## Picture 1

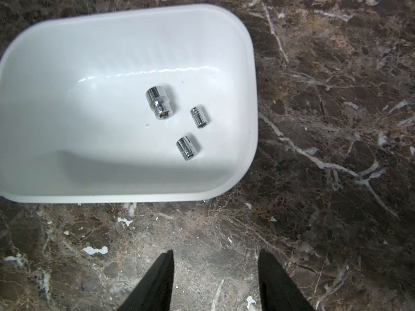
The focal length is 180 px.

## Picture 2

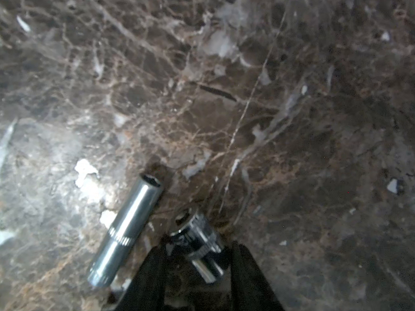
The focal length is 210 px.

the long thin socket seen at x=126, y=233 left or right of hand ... left
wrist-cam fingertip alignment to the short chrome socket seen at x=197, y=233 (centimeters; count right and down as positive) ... 0.0, -1.2
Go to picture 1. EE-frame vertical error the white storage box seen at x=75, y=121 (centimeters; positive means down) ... -2.8
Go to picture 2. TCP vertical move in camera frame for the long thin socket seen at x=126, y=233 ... up
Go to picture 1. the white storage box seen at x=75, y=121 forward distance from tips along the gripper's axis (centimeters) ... 15.6
